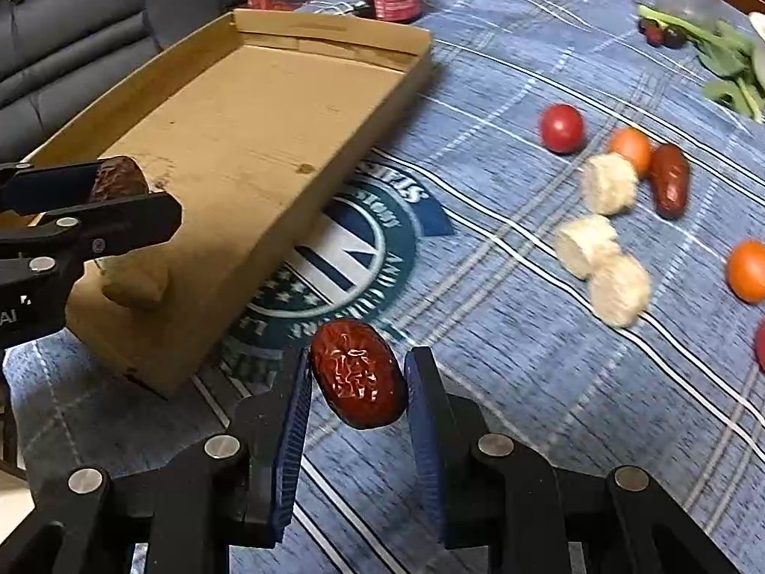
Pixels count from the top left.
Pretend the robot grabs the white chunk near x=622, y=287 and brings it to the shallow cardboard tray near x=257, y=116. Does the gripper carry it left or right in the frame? left
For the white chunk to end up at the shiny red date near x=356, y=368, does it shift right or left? left
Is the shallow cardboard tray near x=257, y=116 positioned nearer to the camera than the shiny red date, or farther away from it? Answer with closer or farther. farther
